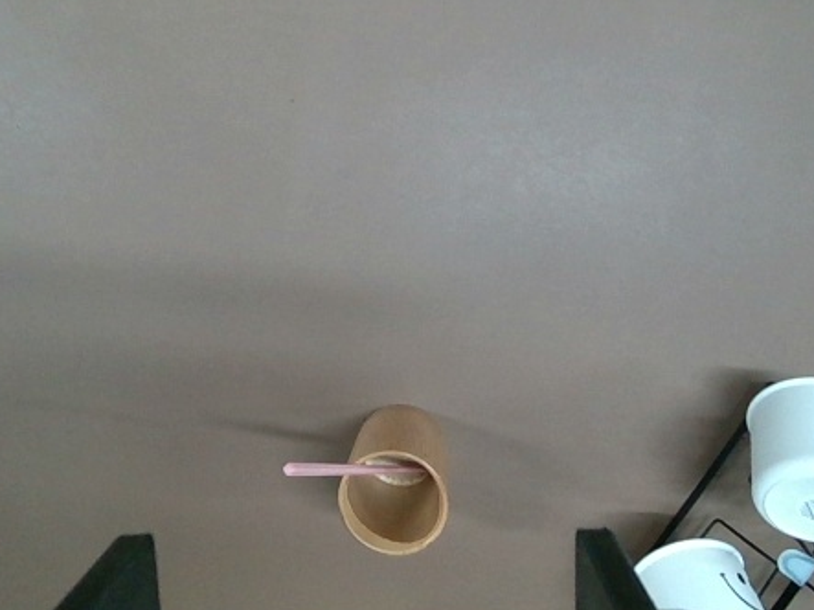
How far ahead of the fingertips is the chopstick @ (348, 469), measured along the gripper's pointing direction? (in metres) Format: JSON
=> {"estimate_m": 0.330}
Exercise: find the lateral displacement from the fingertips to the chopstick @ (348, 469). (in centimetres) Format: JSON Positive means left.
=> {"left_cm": 3.4}
